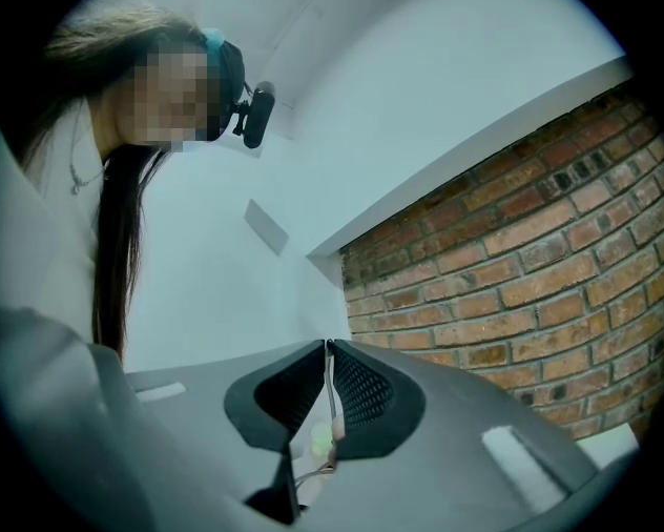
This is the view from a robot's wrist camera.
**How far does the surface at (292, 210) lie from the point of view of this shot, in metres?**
0.603 metres

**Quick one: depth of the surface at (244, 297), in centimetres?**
51.1 centimetres

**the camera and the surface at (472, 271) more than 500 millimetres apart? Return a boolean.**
False

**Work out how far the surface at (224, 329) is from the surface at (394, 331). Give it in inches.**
21.2 inches

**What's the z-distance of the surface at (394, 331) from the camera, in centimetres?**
43.1 centimetres

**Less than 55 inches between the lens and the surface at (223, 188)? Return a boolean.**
True

